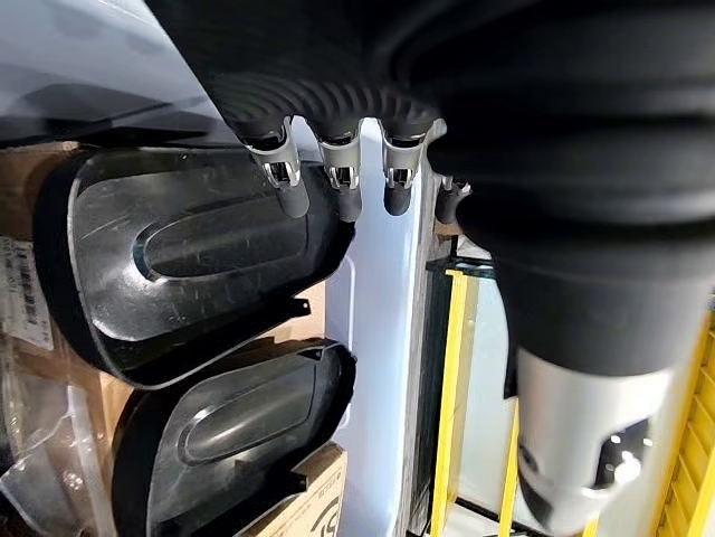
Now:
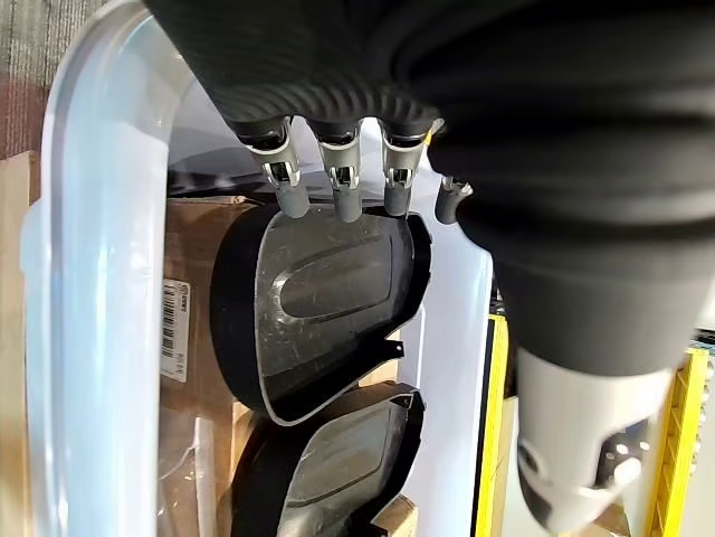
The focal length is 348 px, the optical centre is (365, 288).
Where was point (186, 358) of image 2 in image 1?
[49, 325]
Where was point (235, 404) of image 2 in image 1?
[99, 371]
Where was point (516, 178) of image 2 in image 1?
on the gripper
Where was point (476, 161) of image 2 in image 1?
on the gripper
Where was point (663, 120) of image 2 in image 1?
on the gripper
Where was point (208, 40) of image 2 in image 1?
on the gripper
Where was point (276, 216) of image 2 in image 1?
[100, 164]
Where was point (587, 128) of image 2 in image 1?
on the gripper
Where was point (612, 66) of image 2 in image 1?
on the gripper
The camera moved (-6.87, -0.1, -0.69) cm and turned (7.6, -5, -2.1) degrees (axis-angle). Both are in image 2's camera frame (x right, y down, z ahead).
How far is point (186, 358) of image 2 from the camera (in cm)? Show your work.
In image 1: (49, 325)
Lens distortion: small
Without the rotation = (49, 325) rotated by (-7.6, 5, 2.1) degrees = (93, 358)
Shift in x = 93 - 186 = -93 px
Pixels from centre = 93 - 365 = -272 px
Depth = (focal length · move right - pixels from centre · move ahead) / shift = (348 · (-6.87) - (-272) · (-0.69)) / (-93) = (-2390.76 - 187.68) / (-93) = -2578.44 / (-93) = 27.7 cm
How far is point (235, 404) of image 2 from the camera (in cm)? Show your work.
In image 1: (99, 371)
Lens distortion: small
Without the rotation = (99, 371) rotated by (-7.6, 5, 2.1) degrees = (132, 406)
Shift in x = 132 - 235 = -103 px
Pixels from centre = 132 - 365 = -233 px
Depth = (focal length · move right - pixels from centre · move ahead) / shift = (348 · (-6.87) - (-233) · (-0.69)) / (-103) = (-2390.76 - 160.77) / (-103) = -2551.53 / (-103) = 24.8 cm
